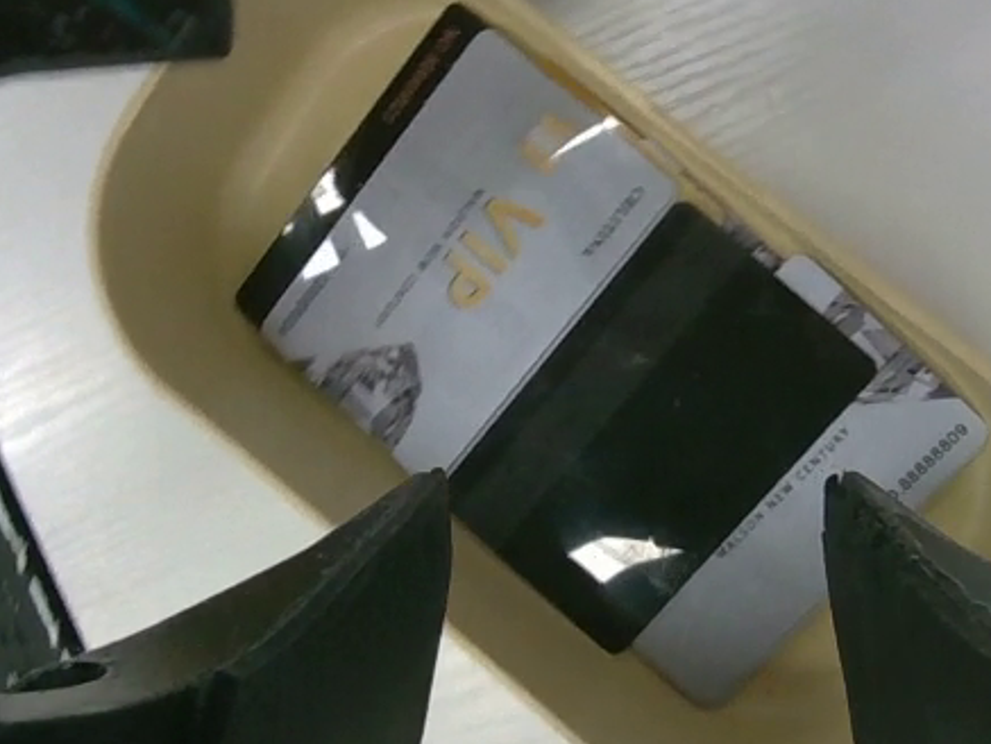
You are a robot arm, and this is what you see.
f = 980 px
<question>To move the view from the credit cards at [688, 398] over to the silver-faced card at [461, 264], should the frame pan left or right?</question>
<answer>left</answer>
<question>If you scanned the image starting at its left edge, which would you reach last, the credit cards at [688, 398] or the silver-faced card at [461, 264]?</question>
<answer>the credit cards</answer>
